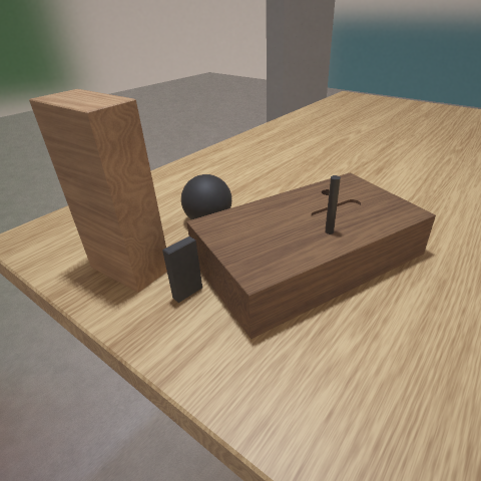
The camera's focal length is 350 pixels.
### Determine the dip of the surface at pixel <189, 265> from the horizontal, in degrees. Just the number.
90

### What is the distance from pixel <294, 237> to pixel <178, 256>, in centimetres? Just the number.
9.7

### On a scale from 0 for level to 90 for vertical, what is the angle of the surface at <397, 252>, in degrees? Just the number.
90

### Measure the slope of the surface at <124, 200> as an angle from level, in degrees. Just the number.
90

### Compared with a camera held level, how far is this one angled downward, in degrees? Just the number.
35

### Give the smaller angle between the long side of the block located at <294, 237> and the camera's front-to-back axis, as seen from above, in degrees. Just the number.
63

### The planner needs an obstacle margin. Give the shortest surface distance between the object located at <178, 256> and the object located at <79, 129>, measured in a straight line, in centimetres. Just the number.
3.0

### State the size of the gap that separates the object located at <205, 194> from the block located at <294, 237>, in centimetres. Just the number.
3.1

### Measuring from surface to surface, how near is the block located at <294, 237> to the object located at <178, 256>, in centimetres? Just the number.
0.8

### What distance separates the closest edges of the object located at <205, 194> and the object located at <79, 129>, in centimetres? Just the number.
5.9

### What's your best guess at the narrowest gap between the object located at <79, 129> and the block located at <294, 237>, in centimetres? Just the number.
2.3

